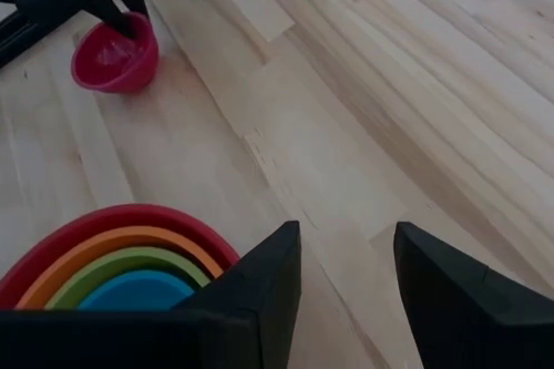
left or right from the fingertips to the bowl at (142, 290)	left
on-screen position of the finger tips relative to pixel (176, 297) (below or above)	above
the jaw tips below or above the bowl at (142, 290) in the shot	above
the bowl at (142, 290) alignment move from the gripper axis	left: 6 inches, then down: 5 inches
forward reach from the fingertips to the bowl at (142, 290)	5 inches
